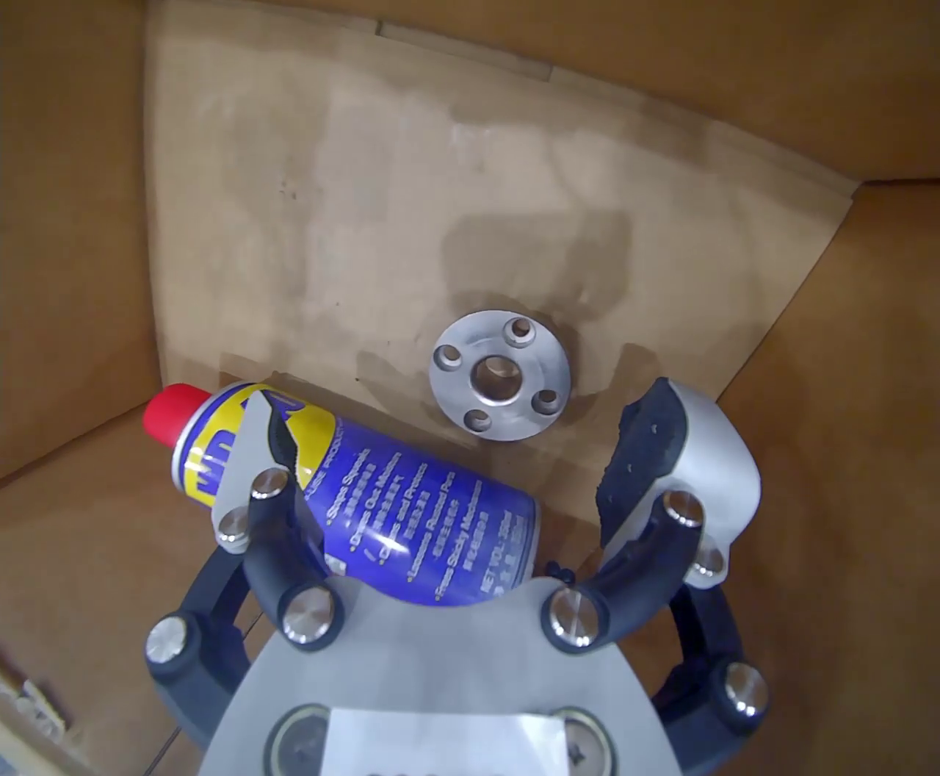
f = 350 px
How wide is the round metal flange at (501, 372), so I know how far to open the claw? Roughly is fine.
About 5 centimeters.
